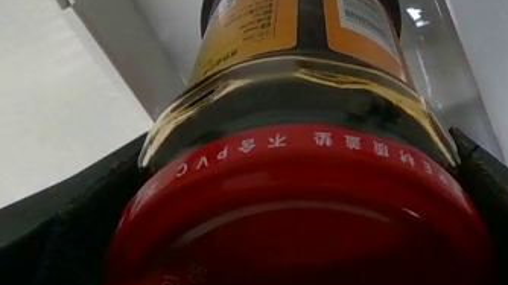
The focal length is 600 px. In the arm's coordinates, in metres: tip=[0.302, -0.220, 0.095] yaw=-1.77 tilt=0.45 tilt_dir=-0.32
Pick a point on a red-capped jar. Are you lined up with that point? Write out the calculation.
Red-capped jar: pixel (300, 268)
Going straight down, the gripper lands at: (304, 136)
Error right in the image ~ -0.002 m
Error up in the image ~ 0.013 m (measured parallel to the ground, though from here the point appears below the landing spot)
Image right, in the arm's axes = (cos(yaw), sin(yaw)) = (cos(-1.77), sin(-1.77)) = (-0.198, -0.980)
Image up, in the arm's axes = (-sin(yaw), cos(yaw)) = (0.980, -0.198)
Move = error right * image right + error up * image up = -0.002 * (-0.198, -0.980) + 0.013 * (0.980, -0.198) = (0.013, -0.001) m
New position = tip + move = (0.302, -0.220) + (0.013, -0.001) = (0.315, -0.221) m
Distance to move = sqrt(0.013**2 + (-0.001)**2) = 0.013 m
Lined up (within 0.02 m)? 0.013 < 0.02, so yes
